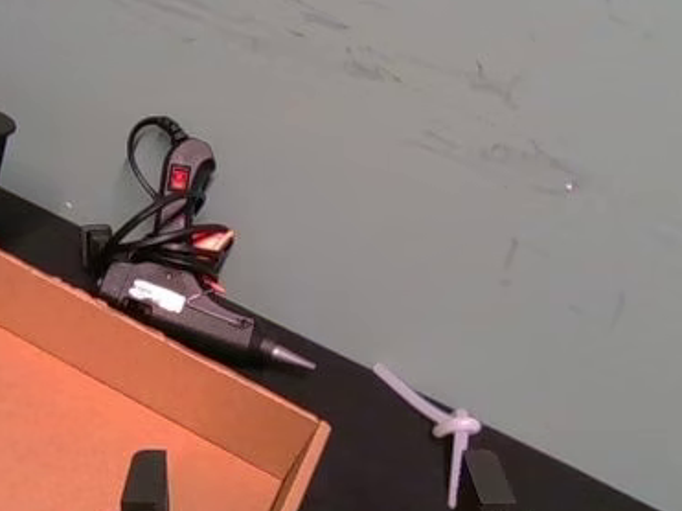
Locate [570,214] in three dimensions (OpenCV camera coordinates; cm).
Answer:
(11.7, -2.1, 38.1)

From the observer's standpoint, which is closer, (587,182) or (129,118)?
(587,182)

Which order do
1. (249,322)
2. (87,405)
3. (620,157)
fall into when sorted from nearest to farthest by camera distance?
(87,405)
(620,157)
(249,322)

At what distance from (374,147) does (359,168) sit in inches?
0.56

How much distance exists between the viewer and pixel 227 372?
0.326 metres

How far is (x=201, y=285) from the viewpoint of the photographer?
1.280ft

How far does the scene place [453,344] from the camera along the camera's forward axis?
0.425 metres

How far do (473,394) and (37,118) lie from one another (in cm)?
31.6

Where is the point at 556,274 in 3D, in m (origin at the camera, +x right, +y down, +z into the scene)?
(0.114, 0.010, 0.395)

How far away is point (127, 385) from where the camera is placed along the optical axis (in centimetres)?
34.0

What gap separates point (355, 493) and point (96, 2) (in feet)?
0.990

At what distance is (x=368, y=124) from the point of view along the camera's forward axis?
389 millimetres

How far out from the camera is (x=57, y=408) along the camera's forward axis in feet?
1.039

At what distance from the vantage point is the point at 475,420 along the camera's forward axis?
15.71 inches

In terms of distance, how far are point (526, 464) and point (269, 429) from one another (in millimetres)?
175

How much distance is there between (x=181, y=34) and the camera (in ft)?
1.300

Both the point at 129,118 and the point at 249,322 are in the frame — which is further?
the point at 129,118

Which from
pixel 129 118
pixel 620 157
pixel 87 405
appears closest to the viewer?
pixel 87 405

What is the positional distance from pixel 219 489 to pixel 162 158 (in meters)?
0.201

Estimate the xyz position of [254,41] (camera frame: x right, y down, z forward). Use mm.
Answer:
(-47, -116, 388)

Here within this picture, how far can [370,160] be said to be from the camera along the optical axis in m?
0.396

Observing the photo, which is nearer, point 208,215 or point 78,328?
point 78,328

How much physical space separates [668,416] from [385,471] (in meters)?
0.163
